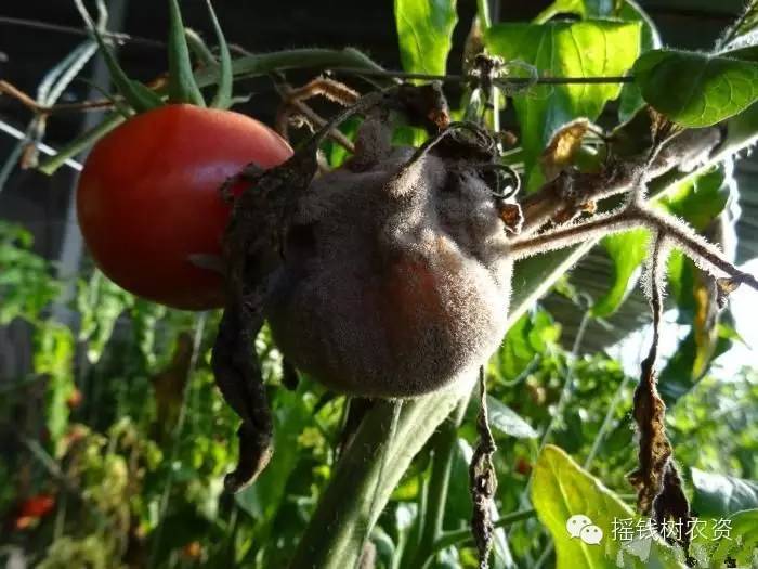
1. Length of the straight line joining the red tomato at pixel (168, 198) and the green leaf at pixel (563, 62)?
175 mm
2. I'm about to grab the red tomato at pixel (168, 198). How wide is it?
55 mm
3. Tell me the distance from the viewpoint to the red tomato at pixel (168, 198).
319 mm
